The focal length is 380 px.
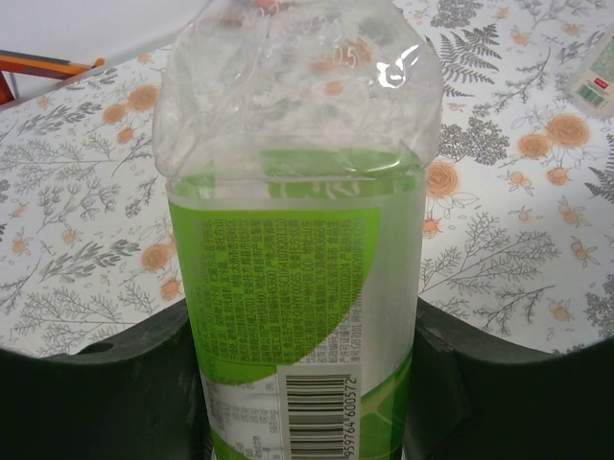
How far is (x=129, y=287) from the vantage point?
1.245ft

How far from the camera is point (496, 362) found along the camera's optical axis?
0.189ft

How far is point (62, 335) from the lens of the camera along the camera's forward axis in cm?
36.9

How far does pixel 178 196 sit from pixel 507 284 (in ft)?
1.141

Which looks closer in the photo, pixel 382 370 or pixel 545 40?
pixel 382 370

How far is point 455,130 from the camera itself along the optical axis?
40.1 centimetres

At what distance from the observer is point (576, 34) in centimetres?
42.9

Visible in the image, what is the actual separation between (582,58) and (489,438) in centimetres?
50.7

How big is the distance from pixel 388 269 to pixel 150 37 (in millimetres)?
569

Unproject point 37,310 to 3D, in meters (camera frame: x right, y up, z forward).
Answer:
(-0.272, -0.082, 0.381)

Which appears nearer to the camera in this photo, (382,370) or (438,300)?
(382,370)

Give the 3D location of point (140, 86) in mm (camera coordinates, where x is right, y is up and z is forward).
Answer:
(-206, 183, 472)

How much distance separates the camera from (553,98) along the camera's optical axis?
402 millimetres

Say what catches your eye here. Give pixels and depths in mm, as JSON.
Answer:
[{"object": "white-and-green label", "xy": [297, 287], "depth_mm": 68}]

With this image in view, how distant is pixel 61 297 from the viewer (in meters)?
0.383

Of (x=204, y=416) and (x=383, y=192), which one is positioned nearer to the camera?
(x=383, y=192)

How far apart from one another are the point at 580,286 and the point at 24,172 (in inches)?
23.82

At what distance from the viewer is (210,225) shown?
0.066 metres
